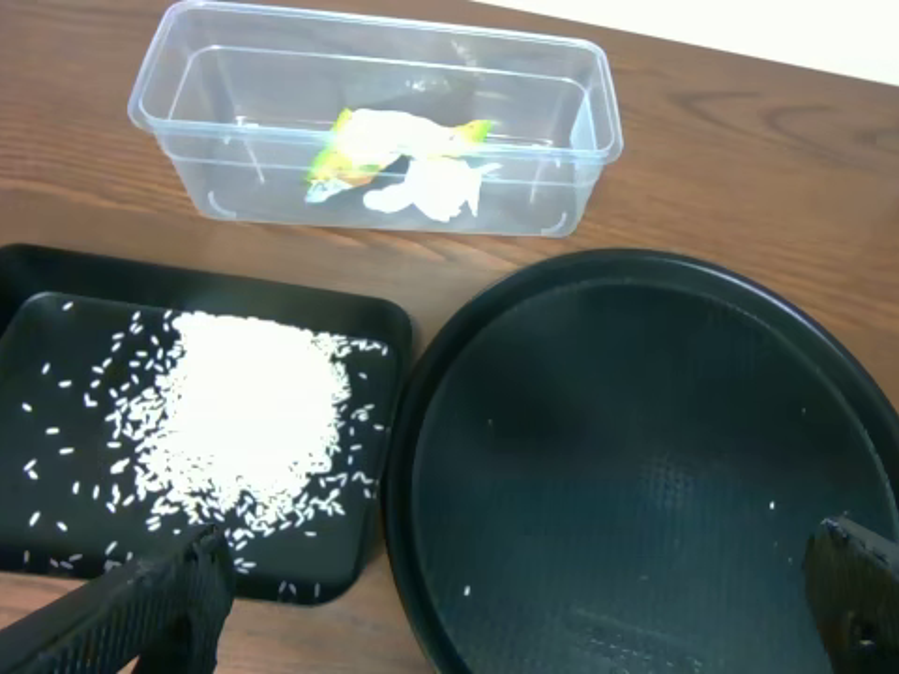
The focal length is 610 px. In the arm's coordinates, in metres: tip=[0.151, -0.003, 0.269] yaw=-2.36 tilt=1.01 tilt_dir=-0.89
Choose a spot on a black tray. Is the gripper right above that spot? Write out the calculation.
Black tray: at (643, 422)
Where the gripper would land: (435, 659)
Offset right in the image ≈ 0.131 m
Offset up in the image ≈ 0.149 m
Image right, in the arm's axes = (cos(yaw), sin(yaw)) = (cos(-2.36), sin(-2.36)) = (-0.710, -0.704)
Image up, in the arm's axes = (-sin(yaw), cos(yaw)) = (0.704, -0.710)
Move = offset right × image right + offset up × image up = 0.131 × (-0.710, -0.704) + 0.149 × (0.704, -0.710) = (0.012, -0.198) m
New position = tip + move = (0.151, -0.003) + (0.012, -0.198) = (0.163, -0.201) m
Length of the move = √(0.012² + (-0.198)²) = 0.198 m
Lined up (within 0.02 m)? 0.198 ≥ 0.02, so no
